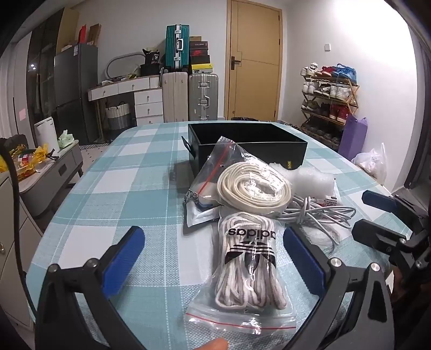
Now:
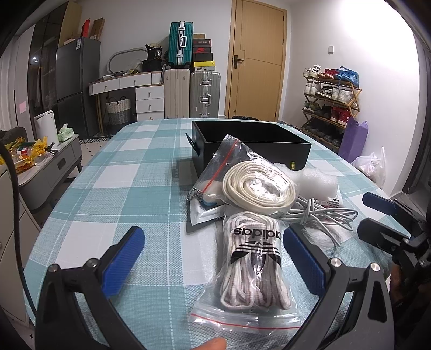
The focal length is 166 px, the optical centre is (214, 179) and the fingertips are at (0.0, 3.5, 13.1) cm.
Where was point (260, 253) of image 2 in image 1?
[254, 253]
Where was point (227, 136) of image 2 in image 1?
[221, 138]
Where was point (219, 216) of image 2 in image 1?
[215, 217]
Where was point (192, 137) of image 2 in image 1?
[189, 141]
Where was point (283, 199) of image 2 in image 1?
[278, 198]
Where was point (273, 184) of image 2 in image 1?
[267, 183]
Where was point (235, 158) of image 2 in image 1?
[229, 160]
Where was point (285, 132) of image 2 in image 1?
[281, 131]
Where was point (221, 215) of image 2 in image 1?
[216, 216]
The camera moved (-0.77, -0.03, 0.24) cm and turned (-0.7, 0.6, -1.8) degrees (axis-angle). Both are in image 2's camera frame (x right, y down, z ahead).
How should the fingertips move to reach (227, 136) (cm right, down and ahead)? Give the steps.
In image 1: (221, 138)
Lens distortion: small
Corrected for the turn = (221, 138) rotated by (0.7, -0.6, 1.8) degrees = (221, 136)
Shift in x = 221 - 227 = -6 px, too small to triangulate
Depth by eye ~ 19.5 cm
Right of the camera = (x - centre x) * depth / focal length = (227 - 214) * 19.5 / 166 = 1.5 cm
Down from the camera = (y - centre y) * depth / focal length = (136 - 179) * 19.5 / 166 = -5.1 cm
From the fingertips = (right, down, depth) - fingertips = (1.5, -5.1, 19.5) - (0.0, 3.5, 13.1) = (1.5, -8.6, 6.4) cm
Would the fingertips close on that exact spot? no
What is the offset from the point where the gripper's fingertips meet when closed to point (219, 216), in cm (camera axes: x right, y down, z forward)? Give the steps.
In image 1: (215, 217)
Lens distortion: small
Corrected for the turn = (215, 217) rotated by (0.7, -0.6, 1.8) degrees = (212, 215)
Shift in x = 212 - 219 = -7 px, too small to triangulate
Depth by eye ~ 18.0 cm
Right of the camera ~ 0.6 cm
Down from the camera ~ 4.2 cm
From the fingertips = (right, down, depth) - fingertips = (0.6, 4.2, 18.0) - (0.0, 3.5, 13.1) = (0.6, 0.7, 4.9) cm
Would the fingertips close on that exact spot? no
